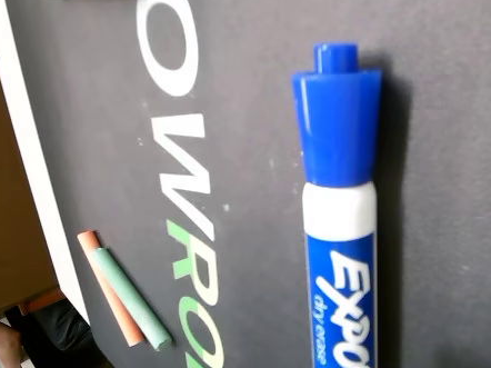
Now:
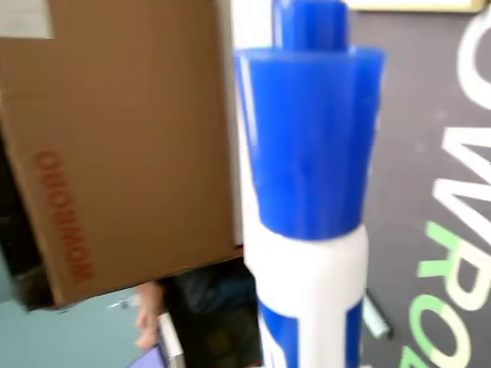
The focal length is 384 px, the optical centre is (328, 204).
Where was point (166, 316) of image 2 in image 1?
[27, 363]
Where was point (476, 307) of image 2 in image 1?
[215, 301]
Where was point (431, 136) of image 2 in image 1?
[143, 127]
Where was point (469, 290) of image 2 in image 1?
[207, 285]
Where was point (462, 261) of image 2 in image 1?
[197, 257]
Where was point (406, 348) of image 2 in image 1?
[186, 354]
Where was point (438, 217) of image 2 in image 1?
[171, 214]
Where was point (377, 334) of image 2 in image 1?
[158, 344]
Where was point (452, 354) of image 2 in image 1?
[214, 352]
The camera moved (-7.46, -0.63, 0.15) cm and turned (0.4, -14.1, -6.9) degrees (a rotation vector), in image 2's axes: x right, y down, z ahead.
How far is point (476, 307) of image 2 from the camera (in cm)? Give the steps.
Match in image 1: (215, 301)
Lens distortion: small
With the camera's turn undone = (215, 301) rotated by (-0.4, 14.1, 6.9) degrees = (302, 291)
Disparity in x = 302 − 476 = -174 px
Pixels from centre = 302 − 328 = -26 px
Depth = (focal length × move right − pixels from centre × move ahead) / disparity = (384 × (-7.46) − (-26) × 0.15) / (-174) = (-2864.64 − (-3.9)) / (-174) = -2860.74 / (-174) = 16.4 cm
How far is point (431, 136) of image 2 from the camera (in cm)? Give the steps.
Match in image 1: (143, 127)
Lens distortion: small
With the camera's turn undone = (143, 127) rotated by (-0.4, 14.1, 6.9) degrees = (258, 121)
Disparity in x = 258 − 431 = -173 px
Pixels from centre = 258 − 328 = -70 px
Depth = (focal length × move right − pixels from centre × move ahead) / disparity = (384 × (-7.46) − (-70) × 0.15) / (-173) = (-2864.64 − (-10.5)) / (-173) = -2854.14 / (-173) = 16.5 cm
